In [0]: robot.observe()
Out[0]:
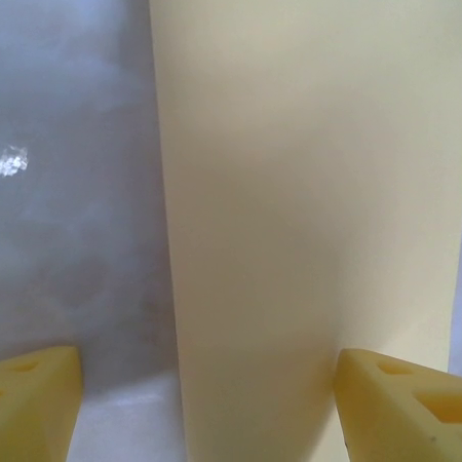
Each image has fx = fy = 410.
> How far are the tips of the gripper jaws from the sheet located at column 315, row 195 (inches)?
1.9 inches
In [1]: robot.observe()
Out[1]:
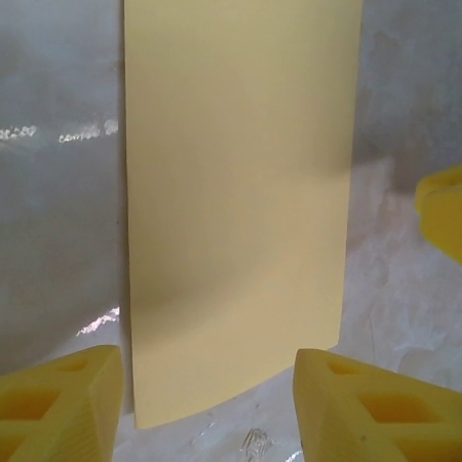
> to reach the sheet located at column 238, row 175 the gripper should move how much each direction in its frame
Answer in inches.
0.4 inches right / 1.1 inches up / 2.0 inches forward
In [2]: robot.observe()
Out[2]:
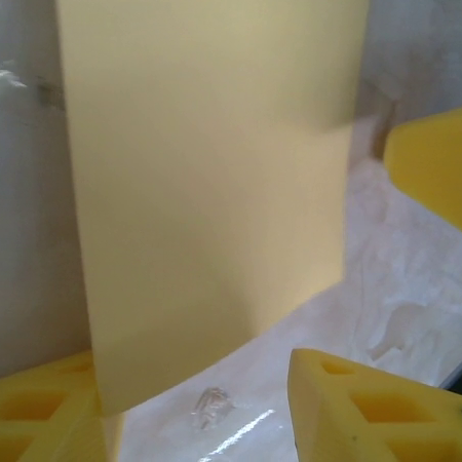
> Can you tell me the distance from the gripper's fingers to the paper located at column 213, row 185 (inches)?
1.7 inches
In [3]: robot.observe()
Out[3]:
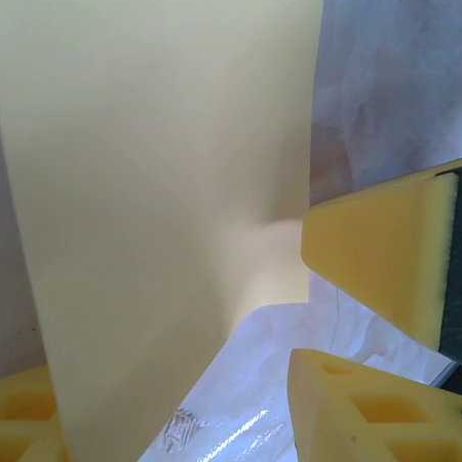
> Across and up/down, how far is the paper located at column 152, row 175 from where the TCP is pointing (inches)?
0.5 inches left / 1.7 inches up
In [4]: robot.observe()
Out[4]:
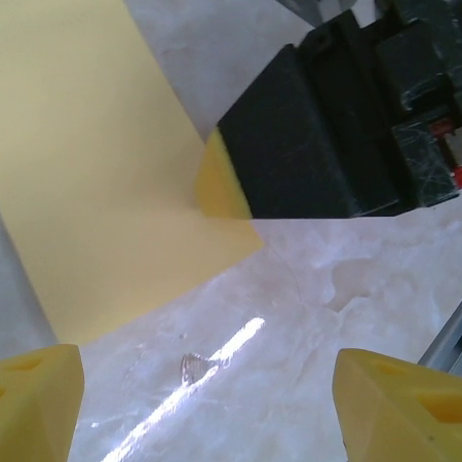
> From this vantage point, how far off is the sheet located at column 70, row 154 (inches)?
7.3 inches
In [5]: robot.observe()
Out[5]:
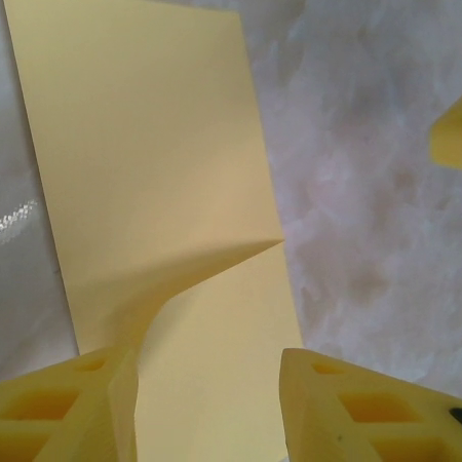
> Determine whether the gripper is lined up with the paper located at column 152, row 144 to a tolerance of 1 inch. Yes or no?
no
